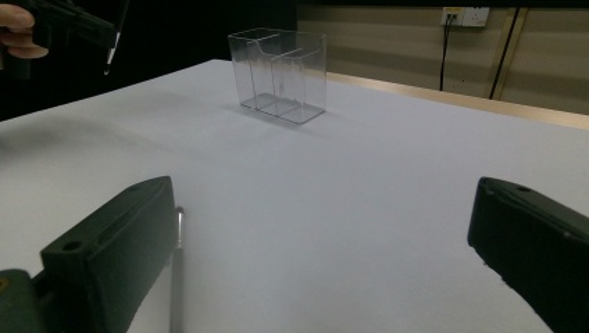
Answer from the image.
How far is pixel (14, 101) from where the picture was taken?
70.1 centimeters
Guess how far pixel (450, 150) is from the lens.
31.5 centimeters
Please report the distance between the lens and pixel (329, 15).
155.4 centimeters
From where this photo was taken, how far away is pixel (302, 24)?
167.3 centimeters
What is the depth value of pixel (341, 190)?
27.3 centimeters
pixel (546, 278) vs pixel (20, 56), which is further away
Pixel (20, 56)
